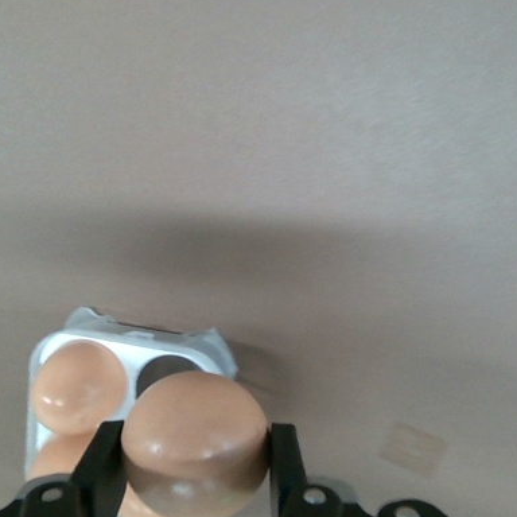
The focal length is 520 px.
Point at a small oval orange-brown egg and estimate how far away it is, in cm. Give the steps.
Location: (80, 383)
Edges: (42, 423), (113, 353)
Size in pixels = √((113 - 42)² + (423 - 353)²) = 100 px
Actual size ≈ 4.4 cm
Distance from the camera = focal length · actual size / size in pixels = 520 · 4.4 / 100 = 22.9 cm
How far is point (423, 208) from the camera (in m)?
0.254
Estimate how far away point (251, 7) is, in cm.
25.4
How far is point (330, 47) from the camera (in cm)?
25.1
